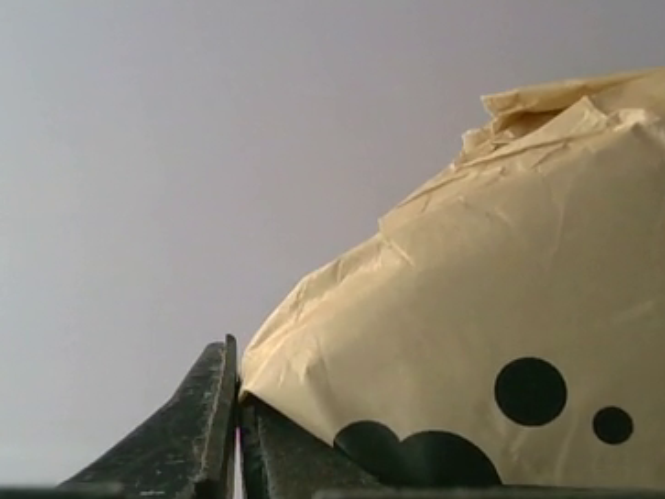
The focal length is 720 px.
Depth to point x=266, y=202, please.
46.6cm
How far is point x=359, y=287 from where the picture was taken?
11.4cm
What is the depth value of point x=292, y=35?
43.5cm
